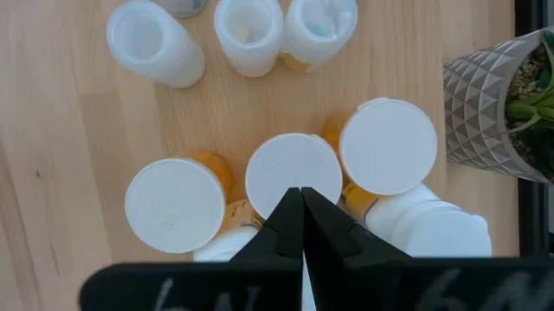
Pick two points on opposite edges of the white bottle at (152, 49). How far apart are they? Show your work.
Physical size ~ 3.1 cm
Edges: (133, 70), (178, 22)
Apparent size = sqrt((178 - 133)**2 + (70 - 22)**2) = 66 px
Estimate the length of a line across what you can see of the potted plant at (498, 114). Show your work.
Physical size ~ 11.5 cm
Edges: (498, 43), (498, 172)
Apparent size = 172 - 43 = 129 px
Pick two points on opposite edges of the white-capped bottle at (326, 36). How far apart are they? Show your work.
Physical size ~ 3.2 cm
Edges: (284, 36), (351, 36)
Apparent size = 351 - 284 = 67 px
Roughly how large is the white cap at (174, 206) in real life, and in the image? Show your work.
Physical size ~ 4.7 cm
Edges: (125, 206), (225, 206)
Apparent size = 225 - 125 = 100 px
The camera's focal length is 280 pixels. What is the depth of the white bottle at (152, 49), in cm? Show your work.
Depth = focal length * physical size / apparent size = 280 * 3.1 / 66 = 13.2 cm
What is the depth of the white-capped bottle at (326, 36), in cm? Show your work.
Depth = focal length * physical size / apparent size = 280 * 3.2 / 67 = 13.4 cm
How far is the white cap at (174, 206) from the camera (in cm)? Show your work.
Depth = focal length * physical size / apparent size = 280 * 4.7 / 100 = 13.2 cm
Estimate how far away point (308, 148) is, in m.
0.13
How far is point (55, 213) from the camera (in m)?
0.34
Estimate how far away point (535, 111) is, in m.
0.21
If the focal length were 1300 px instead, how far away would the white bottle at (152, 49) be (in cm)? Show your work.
Depth = focal length * physical size / apparent size = 1300 * 3.1 / 66 = 61.1 cm
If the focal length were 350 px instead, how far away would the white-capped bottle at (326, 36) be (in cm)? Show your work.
Depth = focal length * physical size / apparent size = 350 * 3.2 / 67 = 16.7 cm
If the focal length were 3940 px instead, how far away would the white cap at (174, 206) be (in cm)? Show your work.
Depth = focal length * physical size / apparent size = 3940 * 4.7 / 100 = 185.2 cm
